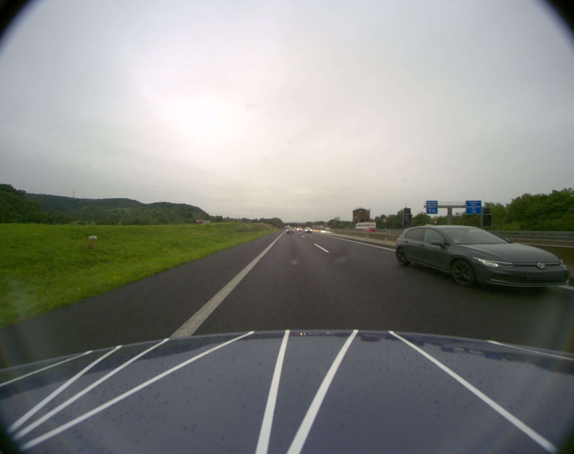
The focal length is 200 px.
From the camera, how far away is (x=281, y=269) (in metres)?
8.01

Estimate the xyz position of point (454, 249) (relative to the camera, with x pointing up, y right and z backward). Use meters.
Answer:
(-0.58, 4.71, -5.69)

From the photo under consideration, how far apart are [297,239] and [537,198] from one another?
69.0m

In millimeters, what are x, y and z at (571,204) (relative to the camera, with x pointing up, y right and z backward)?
(5700, 64225, -45643)

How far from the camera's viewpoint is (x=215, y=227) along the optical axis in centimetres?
4002

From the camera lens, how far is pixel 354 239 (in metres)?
21.8

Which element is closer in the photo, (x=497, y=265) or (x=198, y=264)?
(x=497, y=265)

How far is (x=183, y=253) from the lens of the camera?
14.6 meters

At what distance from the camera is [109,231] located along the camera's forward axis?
1616 centimetres

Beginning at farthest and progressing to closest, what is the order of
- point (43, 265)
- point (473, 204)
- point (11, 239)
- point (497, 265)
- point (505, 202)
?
point (505, 202) → point (473, 204) → point (11, 239) → point (43, 265) → point (497, 265)

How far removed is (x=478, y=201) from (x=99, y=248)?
238 feet

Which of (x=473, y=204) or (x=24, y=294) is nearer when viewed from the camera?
(x=24, y=294)

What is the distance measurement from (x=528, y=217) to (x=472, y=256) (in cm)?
7758

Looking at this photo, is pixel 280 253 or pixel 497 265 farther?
pixel 280 253

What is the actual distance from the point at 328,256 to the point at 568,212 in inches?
2780

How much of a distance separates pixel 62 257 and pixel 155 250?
4.61 metres

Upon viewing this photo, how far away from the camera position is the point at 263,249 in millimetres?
15766

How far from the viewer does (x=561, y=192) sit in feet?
160

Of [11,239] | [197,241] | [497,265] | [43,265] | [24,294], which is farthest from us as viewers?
[197,241]

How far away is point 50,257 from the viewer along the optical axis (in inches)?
328

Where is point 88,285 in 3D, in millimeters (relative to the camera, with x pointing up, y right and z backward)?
(-1808, -6381, -6458)

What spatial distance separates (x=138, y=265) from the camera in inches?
394

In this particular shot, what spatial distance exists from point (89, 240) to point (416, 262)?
56.7ft
